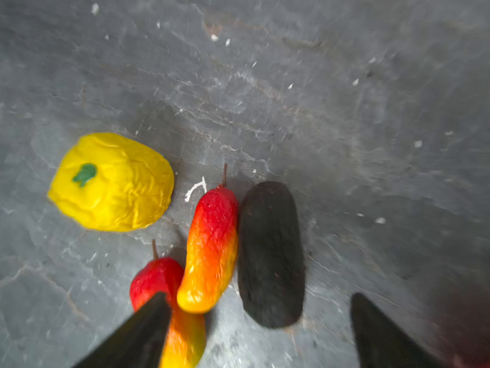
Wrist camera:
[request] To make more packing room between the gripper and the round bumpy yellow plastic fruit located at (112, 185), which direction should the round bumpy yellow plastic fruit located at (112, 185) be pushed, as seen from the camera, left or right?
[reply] Left.
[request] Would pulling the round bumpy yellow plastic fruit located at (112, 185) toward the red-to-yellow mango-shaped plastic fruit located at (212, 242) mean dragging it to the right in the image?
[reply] Yes.
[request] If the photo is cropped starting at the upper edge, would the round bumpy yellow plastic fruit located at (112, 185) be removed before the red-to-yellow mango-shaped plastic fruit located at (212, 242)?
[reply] Yes.
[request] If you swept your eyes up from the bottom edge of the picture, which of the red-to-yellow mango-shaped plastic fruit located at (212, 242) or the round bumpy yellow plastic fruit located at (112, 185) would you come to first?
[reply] The red-to-yellow mango-shaped plastic fruit.
